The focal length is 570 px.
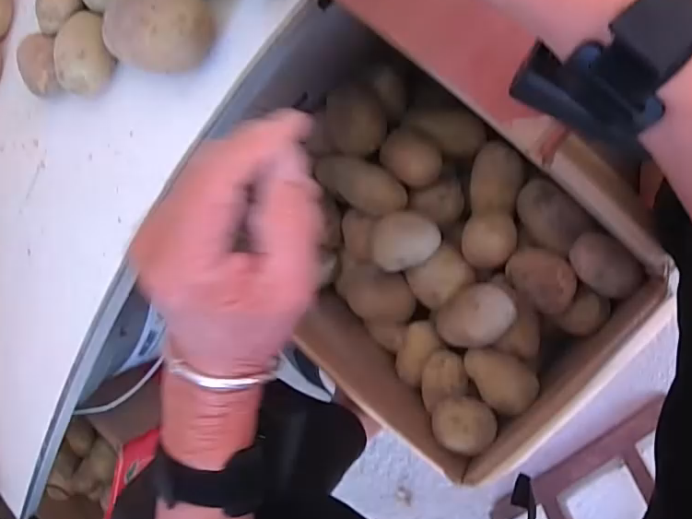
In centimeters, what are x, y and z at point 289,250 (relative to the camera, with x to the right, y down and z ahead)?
(-2.4, -0.4, 23.7)

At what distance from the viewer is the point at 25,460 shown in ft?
1.57

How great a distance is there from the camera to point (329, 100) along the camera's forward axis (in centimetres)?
55.5

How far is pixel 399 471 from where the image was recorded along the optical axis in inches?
30.20

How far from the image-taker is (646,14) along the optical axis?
140 millimetres

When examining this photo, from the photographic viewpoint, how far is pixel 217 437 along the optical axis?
0.869 ft

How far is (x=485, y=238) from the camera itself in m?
0.53

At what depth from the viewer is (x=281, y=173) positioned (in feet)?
0.76

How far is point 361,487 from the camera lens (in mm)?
779

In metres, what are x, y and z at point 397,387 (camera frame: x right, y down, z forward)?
(0.050, 0.128, 0.557)

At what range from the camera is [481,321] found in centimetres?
48.6

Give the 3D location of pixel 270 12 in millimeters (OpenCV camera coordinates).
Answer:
(-58, -163, 352)
